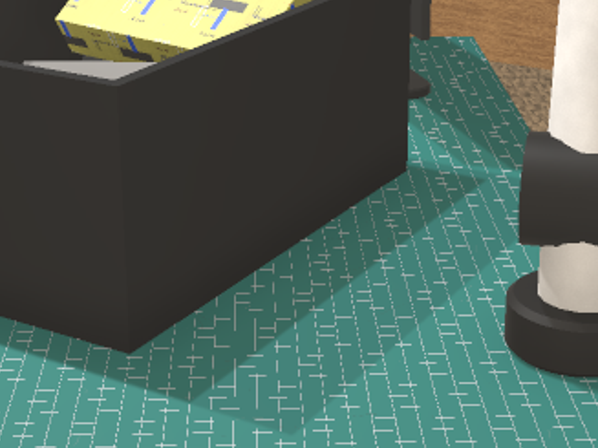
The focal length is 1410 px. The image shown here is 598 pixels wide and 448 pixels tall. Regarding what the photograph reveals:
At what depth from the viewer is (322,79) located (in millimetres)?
1011

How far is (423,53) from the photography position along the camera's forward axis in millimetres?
1505

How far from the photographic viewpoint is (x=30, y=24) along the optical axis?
1.10 meters

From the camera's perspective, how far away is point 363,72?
106.4 cm

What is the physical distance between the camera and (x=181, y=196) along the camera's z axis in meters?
0.88

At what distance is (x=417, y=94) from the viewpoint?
1350 mm

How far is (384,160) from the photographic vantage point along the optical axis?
3.695ft

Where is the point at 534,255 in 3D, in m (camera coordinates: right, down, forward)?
(0.166, 0.022, 1.004)

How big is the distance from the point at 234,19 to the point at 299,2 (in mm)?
49

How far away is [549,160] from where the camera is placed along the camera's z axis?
81.2 centimetres

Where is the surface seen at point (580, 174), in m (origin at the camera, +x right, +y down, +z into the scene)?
(0.159, -0.028, 0.806)
